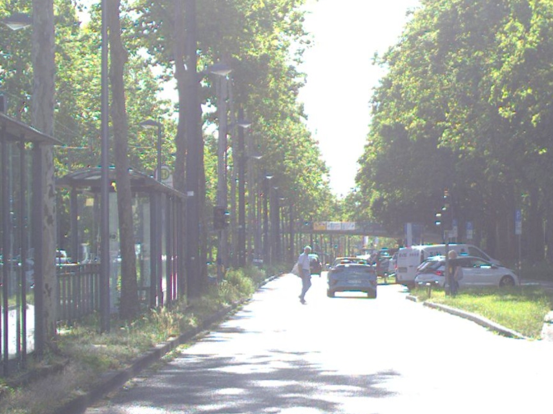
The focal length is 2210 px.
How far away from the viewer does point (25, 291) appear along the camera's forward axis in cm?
2080

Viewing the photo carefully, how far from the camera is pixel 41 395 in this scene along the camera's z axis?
1890cm

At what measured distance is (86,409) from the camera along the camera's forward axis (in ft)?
62.8

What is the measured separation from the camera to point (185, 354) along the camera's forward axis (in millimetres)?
31408

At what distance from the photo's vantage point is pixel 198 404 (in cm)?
2171

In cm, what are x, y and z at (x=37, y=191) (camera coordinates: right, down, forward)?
(-238, -16, 2206)

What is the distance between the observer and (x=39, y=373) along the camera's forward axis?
21305 mm

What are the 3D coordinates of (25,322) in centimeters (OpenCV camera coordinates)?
(-236, 108, 2085)

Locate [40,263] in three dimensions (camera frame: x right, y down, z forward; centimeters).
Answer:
(-236, 56, 2217)

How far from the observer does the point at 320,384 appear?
82.7 ft

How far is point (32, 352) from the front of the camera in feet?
71.3

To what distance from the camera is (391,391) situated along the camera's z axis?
78.1 feet
